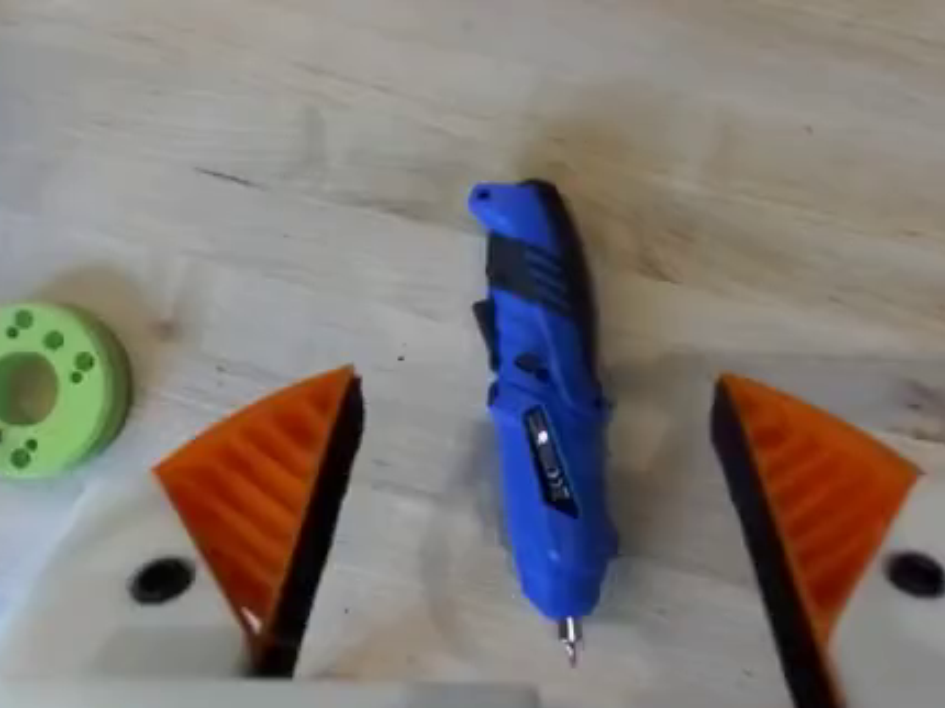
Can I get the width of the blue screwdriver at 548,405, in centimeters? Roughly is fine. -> 5 centimeters
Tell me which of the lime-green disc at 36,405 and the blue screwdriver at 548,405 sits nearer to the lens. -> The blue screwdriver
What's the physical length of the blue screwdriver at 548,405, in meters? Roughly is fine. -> 0.22 meters
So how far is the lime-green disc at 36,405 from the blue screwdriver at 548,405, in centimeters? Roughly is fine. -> 27 centimeters
